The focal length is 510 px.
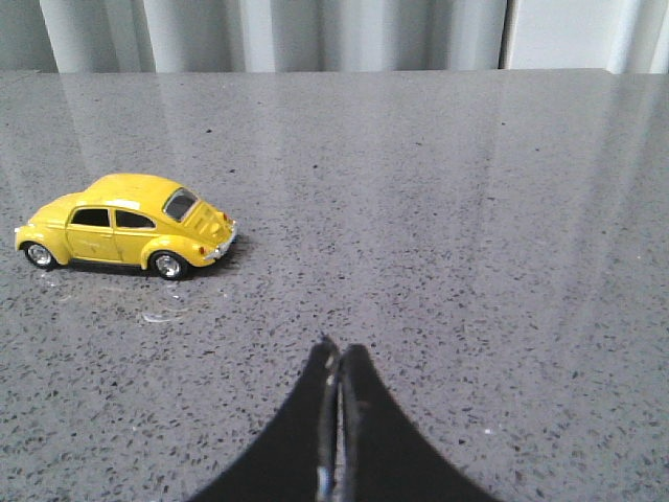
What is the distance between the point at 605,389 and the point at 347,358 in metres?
0.13

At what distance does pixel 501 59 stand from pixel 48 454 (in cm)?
60.8

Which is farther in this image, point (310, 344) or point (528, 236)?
point (528, 236)

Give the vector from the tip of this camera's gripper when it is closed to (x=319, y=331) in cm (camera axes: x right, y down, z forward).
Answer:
(-0.9, 0.7, 10.3)

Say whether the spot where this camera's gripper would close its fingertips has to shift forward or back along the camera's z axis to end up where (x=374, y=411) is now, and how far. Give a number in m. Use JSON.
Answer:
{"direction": "back", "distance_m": 0.034}

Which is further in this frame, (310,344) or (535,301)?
(535,301)

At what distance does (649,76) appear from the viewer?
57.4cm

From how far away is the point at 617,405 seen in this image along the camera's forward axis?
184 millimetres

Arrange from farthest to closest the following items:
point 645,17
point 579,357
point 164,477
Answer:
point 645,17 > point 579,357 > point 164,477

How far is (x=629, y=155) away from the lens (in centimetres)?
38.2

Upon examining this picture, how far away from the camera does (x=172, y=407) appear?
0.19 meters

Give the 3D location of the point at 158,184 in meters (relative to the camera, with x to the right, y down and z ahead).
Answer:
(-0.091, -0.028, 0.260)

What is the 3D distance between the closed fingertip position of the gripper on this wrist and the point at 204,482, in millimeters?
75

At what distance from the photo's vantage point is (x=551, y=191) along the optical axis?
1.085 feet

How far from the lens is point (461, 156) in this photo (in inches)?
15.16

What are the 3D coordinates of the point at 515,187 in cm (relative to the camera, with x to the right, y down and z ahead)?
(11.6, -3.4, 33.8)

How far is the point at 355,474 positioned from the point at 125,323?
18.6 cm

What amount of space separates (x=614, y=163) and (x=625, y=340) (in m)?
0.20

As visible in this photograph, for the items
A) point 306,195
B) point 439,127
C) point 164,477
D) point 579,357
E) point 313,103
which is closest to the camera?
point 164,477

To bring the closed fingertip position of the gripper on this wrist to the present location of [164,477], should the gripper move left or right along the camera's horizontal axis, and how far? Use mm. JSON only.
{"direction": "left", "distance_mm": 55}

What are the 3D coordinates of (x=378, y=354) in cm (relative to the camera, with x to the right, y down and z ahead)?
(1.6, 4.6, 20.7)

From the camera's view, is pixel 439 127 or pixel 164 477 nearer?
pixel 164 477

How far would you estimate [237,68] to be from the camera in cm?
64.2

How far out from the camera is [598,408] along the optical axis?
0.601ft

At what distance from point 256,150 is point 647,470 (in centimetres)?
32.5

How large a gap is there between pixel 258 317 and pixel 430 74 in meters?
0.46

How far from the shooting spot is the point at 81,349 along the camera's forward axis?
8.40 inches
